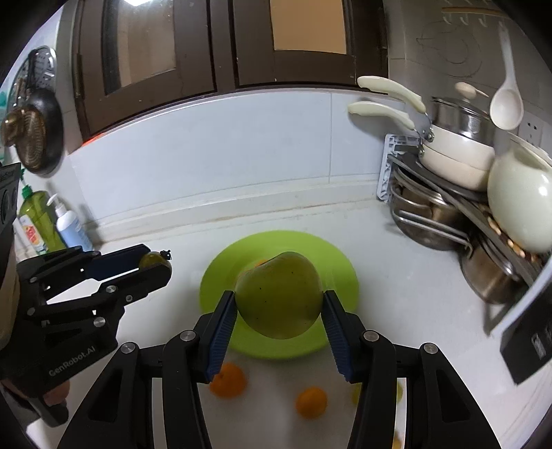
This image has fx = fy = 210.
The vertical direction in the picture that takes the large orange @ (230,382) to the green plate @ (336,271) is up.
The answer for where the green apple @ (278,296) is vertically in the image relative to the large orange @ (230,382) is up.
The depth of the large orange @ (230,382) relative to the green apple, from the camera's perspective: farther.
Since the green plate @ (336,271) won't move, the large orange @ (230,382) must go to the right in the image to meet it.
